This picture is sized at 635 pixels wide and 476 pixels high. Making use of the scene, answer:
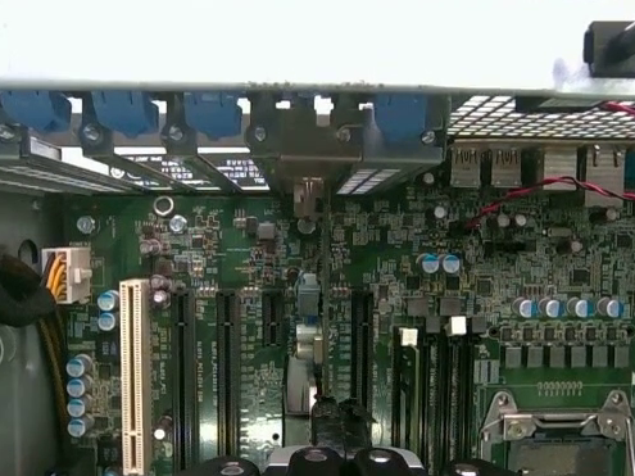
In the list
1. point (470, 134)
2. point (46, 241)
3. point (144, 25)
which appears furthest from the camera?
point (46, 241)

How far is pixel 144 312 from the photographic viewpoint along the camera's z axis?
22.2cm

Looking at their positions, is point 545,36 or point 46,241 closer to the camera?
point 545,36

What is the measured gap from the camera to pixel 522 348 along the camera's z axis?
0.234 metres

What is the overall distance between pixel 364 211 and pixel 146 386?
12.7 cm

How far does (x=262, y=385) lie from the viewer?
231mm

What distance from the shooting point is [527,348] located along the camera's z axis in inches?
9.21

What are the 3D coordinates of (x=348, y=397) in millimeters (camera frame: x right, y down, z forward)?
(14, 74, 231)

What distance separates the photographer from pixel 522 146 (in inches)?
8.28

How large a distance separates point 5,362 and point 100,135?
12.5cm

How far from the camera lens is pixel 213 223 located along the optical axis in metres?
0.231

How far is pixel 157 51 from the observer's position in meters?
0.081

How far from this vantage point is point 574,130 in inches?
7.27

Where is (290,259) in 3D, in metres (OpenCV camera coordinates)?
(-0.012, 0.010, 0.232)

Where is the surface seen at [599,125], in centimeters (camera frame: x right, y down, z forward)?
(9.8, -3.9, 17.7)

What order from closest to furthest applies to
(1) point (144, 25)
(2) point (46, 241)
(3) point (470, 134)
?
(1) point (144, 25) → (3) point (470, 134) → (2) point (46, 241)

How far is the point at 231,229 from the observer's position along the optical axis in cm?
23.2

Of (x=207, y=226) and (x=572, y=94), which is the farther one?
(x=207, y=226)

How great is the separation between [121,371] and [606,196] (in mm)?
223

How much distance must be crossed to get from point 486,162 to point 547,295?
0.070 metres

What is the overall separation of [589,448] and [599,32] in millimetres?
219

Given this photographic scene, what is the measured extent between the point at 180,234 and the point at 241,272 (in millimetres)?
33
